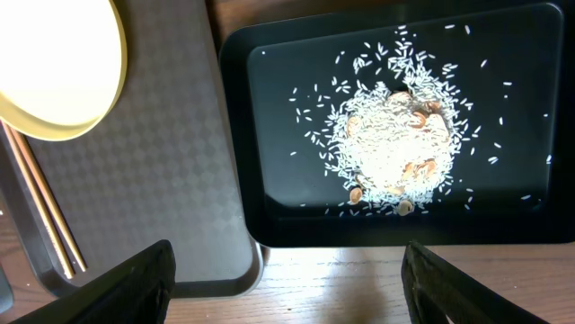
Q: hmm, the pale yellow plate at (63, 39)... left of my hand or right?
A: left
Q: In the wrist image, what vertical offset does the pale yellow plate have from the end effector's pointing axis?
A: up by 0.062m
